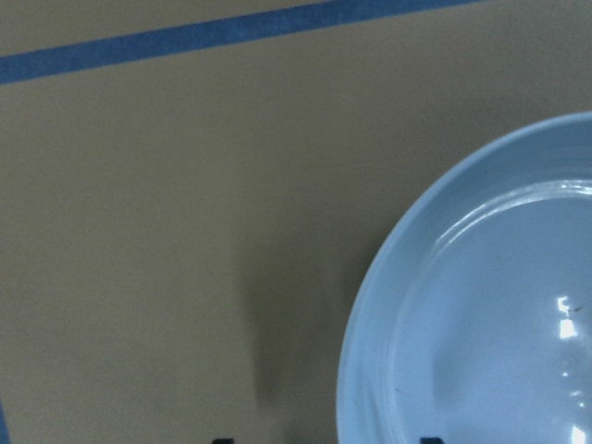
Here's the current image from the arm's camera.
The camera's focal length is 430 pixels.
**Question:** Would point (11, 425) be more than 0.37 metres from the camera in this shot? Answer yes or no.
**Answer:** No

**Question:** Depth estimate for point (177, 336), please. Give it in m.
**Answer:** 0.167 metres

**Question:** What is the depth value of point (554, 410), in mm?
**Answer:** 175 millimetres

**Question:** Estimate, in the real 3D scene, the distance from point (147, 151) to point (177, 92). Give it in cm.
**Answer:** 2.5 centimetres

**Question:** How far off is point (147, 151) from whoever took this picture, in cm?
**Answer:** 16.4 centimetres

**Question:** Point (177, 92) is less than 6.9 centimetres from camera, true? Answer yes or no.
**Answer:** No

